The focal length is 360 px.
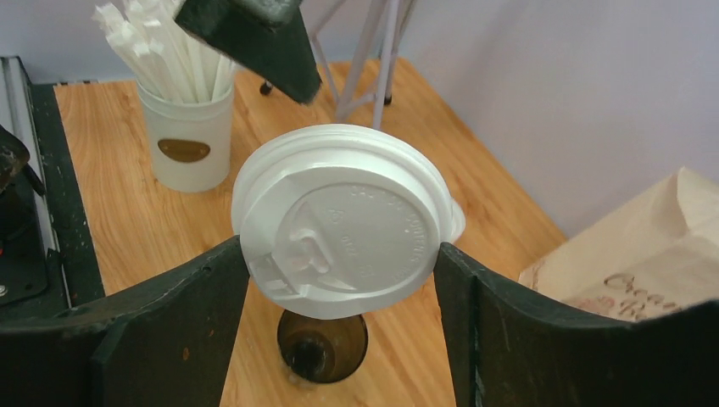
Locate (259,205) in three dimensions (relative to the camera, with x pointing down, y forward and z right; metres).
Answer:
(0.001, 0.125, -0.033)

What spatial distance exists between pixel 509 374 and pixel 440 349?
43.7 cm

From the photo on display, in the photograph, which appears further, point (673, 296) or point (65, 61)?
point (65, 61)

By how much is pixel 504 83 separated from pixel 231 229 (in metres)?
0.573

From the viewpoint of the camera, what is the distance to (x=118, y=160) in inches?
19.69

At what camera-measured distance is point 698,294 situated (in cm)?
34.7

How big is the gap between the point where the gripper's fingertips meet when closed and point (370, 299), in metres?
0.026

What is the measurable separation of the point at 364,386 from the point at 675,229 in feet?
1.160

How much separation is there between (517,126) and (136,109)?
672mm

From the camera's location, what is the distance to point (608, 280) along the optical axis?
0.385 metres

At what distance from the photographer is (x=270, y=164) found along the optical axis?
126 mm

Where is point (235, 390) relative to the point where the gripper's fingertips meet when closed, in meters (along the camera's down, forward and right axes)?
(0.181, 0.230, -0.121)

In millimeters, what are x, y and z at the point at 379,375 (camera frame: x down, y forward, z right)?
(207, 432, 28)

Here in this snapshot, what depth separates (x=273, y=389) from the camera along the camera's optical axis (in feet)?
1.281

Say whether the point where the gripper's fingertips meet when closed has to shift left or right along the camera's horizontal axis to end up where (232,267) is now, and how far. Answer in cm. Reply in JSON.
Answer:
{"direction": "left", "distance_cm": 3.7}

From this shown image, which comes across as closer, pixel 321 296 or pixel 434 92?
pixel 321 296

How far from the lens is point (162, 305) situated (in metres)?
0.083

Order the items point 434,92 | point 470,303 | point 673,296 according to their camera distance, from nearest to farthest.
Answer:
point 470,303 → point 673,296 → point 434,92

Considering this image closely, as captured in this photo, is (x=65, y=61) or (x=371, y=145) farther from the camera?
(x=65, y=61)

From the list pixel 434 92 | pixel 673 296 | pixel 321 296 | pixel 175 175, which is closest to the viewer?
pixel 321 296

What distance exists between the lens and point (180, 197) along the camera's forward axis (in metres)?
0.494

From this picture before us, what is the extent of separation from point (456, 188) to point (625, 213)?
0.284 metres

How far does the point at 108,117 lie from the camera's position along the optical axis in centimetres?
53.8

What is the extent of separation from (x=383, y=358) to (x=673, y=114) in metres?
0.527

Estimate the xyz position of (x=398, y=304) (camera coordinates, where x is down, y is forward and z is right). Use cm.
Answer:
(14.0, 49.4, 5.9)

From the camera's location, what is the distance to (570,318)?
68mm

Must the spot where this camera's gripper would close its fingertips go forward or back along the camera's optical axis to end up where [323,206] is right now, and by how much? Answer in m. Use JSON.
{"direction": "back", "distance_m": 0.022}
